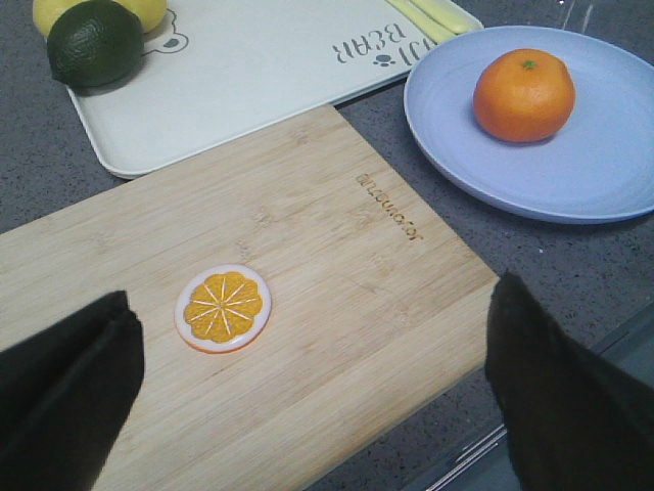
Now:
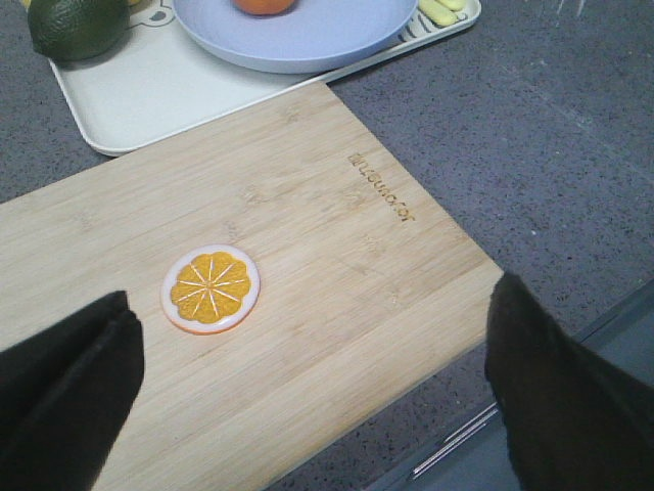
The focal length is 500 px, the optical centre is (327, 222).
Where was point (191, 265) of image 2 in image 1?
[204, 285]
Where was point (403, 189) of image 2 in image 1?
[410, 209]
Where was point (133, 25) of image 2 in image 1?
[147, 52]
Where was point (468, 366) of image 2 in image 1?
[478, 384]
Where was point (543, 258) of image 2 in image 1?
[550, 276]
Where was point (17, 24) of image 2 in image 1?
[36, 52]
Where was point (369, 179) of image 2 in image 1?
[377, 199]
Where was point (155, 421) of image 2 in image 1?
[169, 440]
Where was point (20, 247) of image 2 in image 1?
[39, 268]
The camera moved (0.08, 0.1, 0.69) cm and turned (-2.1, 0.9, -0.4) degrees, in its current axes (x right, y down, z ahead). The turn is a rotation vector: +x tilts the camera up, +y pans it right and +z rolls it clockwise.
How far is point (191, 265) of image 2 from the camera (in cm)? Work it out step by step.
Match in image 1: (204, 285)
Lens distortion: small
With the camera's turn undone = (204, 285) rotated by (2.1, -0.9, 0.4) degrees = (196, 266)
Parallax in x = 196 - 191 = 5 px, too small to triangulate
Depth by eye ~ 30.7 cm
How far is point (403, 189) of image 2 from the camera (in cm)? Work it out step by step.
Match in image 1: (410, 209)
Lens distortion: small
With the camera's turn undone = (410, 209) rotated by (2.1, -0.9, 0.4) degrees = (402, 191)
Parallax in y = 191 - 189 = 2 px, too small to triangulate
Depth by eye ~ 34.7 cm
